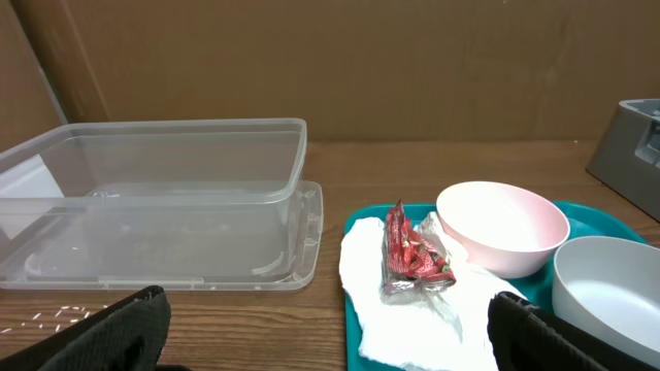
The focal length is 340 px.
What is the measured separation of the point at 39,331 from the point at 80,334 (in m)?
0.314

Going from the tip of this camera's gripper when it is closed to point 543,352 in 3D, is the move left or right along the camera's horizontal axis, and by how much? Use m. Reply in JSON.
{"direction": "right", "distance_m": 0.047}

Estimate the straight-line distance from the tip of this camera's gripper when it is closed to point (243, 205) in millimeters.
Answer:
186

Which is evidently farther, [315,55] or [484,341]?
[315,55]

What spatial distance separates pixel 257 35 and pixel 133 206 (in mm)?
372

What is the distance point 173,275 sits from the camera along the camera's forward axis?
0.326m

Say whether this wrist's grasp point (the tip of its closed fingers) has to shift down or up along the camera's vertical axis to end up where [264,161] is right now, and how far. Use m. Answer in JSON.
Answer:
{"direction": "up", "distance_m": 0.067}

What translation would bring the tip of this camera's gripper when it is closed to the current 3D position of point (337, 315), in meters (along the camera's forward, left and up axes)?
(0.195, -0.006, -0.078)

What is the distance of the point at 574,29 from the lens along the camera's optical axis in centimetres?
50.7

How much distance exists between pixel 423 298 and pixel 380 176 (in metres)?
0.246

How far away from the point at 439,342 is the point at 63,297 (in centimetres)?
34.4

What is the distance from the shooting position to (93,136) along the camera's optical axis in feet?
1.415

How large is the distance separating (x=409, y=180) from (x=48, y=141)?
0.466 metres

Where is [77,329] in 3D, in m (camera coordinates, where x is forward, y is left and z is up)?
(0.066, 0.051, -0.029)

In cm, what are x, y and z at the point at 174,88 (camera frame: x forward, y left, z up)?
(59.3, 27.9, 17.6)

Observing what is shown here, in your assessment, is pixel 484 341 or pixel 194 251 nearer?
pixel 484 341

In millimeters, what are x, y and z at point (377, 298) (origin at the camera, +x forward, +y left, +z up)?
(283, -39, -94)

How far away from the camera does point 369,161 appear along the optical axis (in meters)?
0.547

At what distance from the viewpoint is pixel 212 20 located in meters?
0.529

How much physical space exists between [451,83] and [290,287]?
1.417 ft

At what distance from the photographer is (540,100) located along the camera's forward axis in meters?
0.566

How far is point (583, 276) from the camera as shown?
294 mm

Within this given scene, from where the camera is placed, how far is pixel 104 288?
1.061 feet

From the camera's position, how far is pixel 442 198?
0.356 m

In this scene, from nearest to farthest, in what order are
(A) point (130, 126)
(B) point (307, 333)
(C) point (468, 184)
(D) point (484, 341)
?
(D) point (484, 341) < (B) point (307, 333) < (C) point (468, 184) < (A) point (130, 126)

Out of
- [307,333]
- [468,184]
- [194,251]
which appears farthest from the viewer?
[468,184]
